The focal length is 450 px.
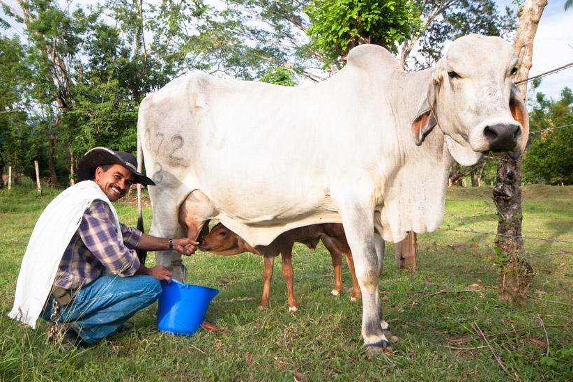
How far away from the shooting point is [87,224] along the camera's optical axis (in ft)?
9.40

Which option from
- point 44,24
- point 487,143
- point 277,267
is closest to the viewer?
point 487,143

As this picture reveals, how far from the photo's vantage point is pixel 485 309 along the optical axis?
154 inches

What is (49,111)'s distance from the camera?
52.8 feet

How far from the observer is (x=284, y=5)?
1773 cm

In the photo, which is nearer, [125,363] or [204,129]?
[125,363]

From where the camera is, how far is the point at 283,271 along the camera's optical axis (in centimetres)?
438

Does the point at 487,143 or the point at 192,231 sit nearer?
the point at 487,143

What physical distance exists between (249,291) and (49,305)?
7.41ft

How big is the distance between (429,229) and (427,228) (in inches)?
0.7

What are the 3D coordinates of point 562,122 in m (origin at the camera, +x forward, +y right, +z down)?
(23.88, 14.55, -3.62)

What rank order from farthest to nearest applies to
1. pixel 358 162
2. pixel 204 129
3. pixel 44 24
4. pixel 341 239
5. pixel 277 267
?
pixel 44 24, pixel 277 267, pixel 341 239, pixel 204 129, pixel 358 162

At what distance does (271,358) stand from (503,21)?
1726cm

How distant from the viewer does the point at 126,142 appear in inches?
602

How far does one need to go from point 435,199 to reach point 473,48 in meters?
1.01

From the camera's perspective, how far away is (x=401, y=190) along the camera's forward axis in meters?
3.21

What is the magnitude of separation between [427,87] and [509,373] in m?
1.89

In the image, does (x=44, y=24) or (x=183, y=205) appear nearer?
(x=183, y=205)

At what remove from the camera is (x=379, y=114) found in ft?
10.4

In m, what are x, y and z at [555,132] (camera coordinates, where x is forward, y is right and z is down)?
(23.39, 13.89, -3.04)

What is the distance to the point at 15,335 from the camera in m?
2.67

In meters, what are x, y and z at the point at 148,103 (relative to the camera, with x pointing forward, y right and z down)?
(4.00, -1.24, -0.79)

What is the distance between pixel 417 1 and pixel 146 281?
1549 cm
